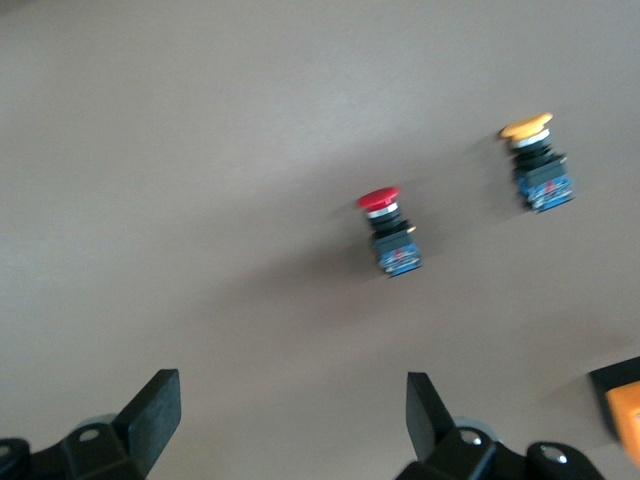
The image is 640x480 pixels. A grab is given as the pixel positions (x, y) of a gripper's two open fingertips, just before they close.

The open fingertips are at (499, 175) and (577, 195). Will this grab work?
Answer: Yes

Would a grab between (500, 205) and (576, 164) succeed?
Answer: Yes

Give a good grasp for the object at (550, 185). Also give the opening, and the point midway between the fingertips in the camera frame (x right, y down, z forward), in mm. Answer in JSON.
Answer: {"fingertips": [[502, 177], [565, 149]], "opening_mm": 59, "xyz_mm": [194, -72, 352]}

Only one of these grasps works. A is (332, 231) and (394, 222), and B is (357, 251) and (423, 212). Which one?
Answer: B

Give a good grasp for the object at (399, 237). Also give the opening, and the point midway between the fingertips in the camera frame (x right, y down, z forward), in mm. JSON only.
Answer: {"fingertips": [[359, 240], [421, 218]], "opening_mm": 62, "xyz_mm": [65, -12, 372]}

